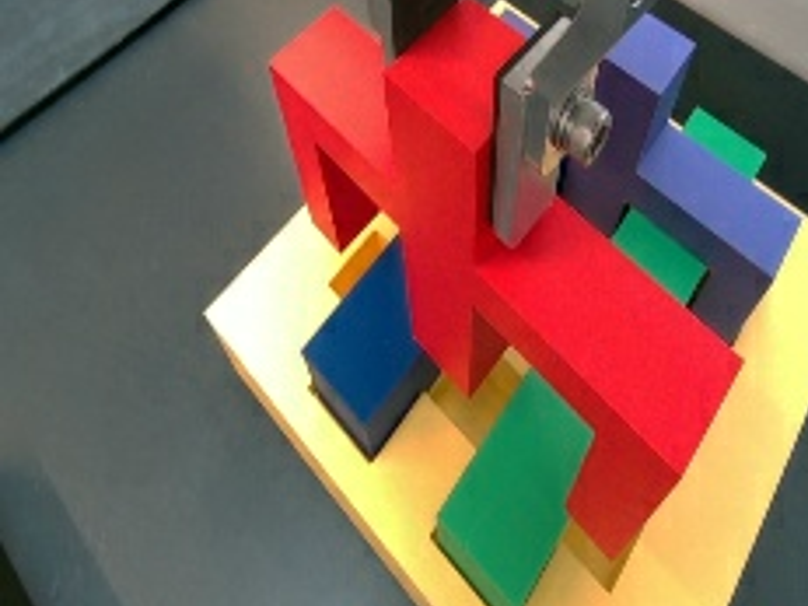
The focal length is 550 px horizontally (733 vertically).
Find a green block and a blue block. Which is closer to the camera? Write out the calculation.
Green block: at (505, 516), depth ≈ 18.9 cm
Blue block: at (369, 366), depth ≈ 21.4 cm
Comparison: 18.9 < 21.4
Closer: green block
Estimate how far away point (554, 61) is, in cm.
11.2
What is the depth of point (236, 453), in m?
0.284
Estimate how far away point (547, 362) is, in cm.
14.6
